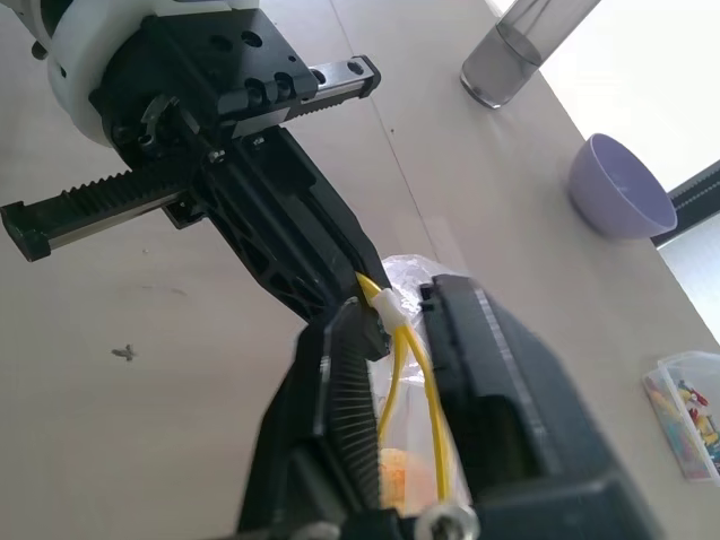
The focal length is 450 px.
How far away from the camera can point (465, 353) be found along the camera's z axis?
66 mm

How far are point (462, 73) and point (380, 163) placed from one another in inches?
10.49

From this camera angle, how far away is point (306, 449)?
0.065 metres

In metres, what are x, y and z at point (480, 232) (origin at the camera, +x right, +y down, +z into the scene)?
(0.115, -0.036, 0.427)

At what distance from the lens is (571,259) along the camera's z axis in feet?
1.672

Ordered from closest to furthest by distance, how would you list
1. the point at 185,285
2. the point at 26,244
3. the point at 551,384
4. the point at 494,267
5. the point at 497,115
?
the point at 551,384
the point at 26,244
the point at 185,285
the point at 494,267
the point at 497,115

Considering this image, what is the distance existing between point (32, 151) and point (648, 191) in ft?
2.077

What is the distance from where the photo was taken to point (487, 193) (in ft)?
1.547

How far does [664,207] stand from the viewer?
21.42 inches

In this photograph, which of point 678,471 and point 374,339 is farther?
point 678,471

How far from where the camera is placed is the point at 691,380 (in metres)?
0.450

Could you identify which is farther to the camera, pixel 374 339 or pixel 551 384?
pixel 374 339

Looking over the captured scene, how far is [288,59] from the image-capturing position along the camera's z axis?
0.125 m

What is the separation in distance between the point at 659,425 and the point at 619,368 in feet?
0.204

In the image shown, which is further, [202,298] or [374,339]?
[202,298]

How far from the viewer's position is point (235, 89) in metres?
0.108

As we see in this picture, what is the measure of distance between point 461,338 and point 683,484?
1.536 ft

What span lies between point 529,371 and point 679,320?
65.9cm

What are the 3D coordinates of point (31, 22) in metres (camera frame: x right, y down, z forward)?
(-0.084, -0.063, 0.112)

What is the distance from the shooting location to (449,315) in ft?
0.243

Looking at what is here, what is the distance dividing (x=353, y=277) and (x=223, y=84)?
0.058 meters

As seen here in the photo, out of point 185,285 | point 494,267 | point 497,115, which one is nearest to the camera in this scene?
point 185,285

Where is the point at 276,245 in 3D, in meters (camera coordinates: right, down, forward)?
(-0.022, -0.006, 0.116)
